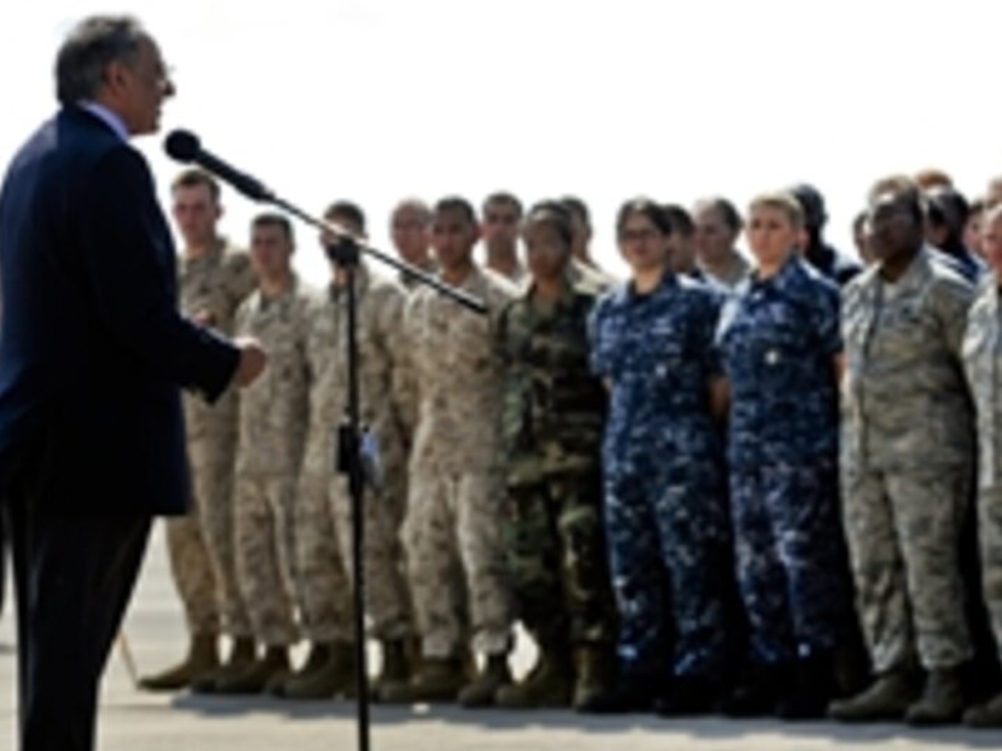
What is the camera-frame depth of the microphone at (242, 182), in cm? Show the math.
Opposite edges: (165, 136), (273, 193)
Actual size parallel to the image plane: about 31.0 cm
Size in the image = sqrt((273 - 165)^2 + (193 - 136)^2) = 122 px
Focal length: about 2800 px
Depth = focal length * actual size / size in the image = 2800 * 31.0 / 122 = 711.5 cm
